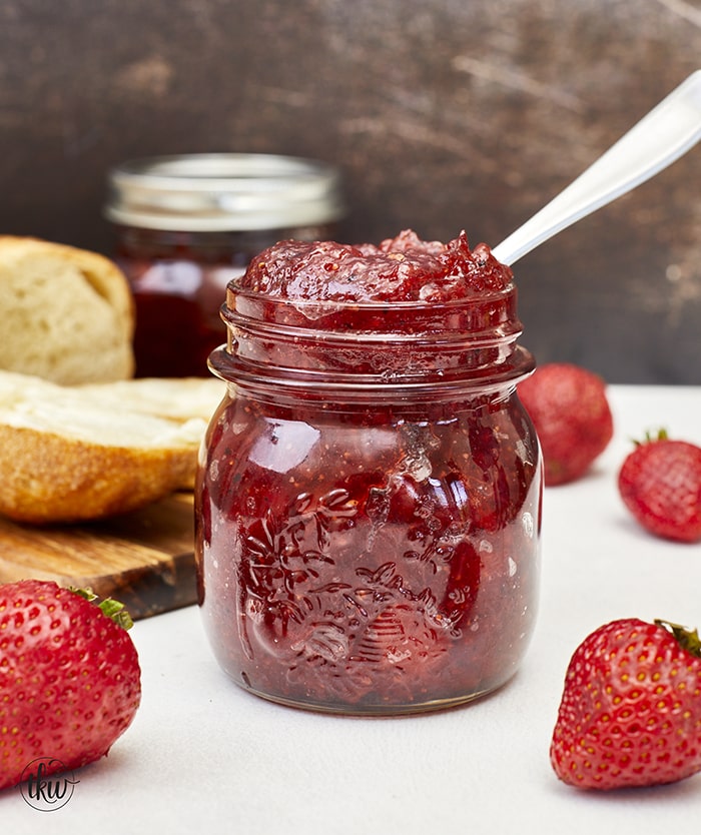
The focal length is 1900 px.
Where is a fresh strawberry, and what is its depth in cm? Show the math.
Location: (568, 418)
Opposite edges: (559, 362), (577, 478)
Size in pixels = sqrt((577 - 559)^2 + (478 - 362)^2) = 117 px
Actual size ≈ 3.4 cm
Depth = focal length * actual size / size in pixels = 1900 * 3.4 / 117 = 55.2 cm
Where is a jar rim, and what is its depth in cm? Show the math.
Location: (224, 191)
Opposite edges: (108, 193), (340, 191)
Size in pixels = sqrt((340 - 108)^2 + (193 - 191)^2) = 232 px
Actual size ≈ 7.5 cm
Depth = focal length * actual size / size in pixels = 1900 * 7.5 / 232 = 61.4 cm
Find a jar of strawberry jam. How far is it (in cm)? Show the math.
Location: (372, 480)
Opposite edges: (364, 712), (376, 247)
Size in pixels = sqrt((376 - 364)^2 + (712 - 247)^2) = 465 px
Actual size ≈ 9.6 cm
Depth = focal length * actual size / size in pixels = 1900 * 9.6 / 465 = 39.2 cm
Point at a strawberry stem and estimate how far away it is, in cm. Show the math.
Location: (107, 607)
Opposite edges: (70, 586), (133, 624)
Size in pixels = sqrt((133 - 70)^2 + (624 - 586)^2) = 74 px
Actual size ≈ 1.5 cm
Depth = focal length * actual size / size in pixels = 1900 * 1.5 / 74 = 38.5 cm
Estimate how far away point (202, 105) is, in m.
0.683
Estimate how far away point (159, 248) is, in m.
0.607
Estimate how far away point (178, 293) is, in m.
0.599
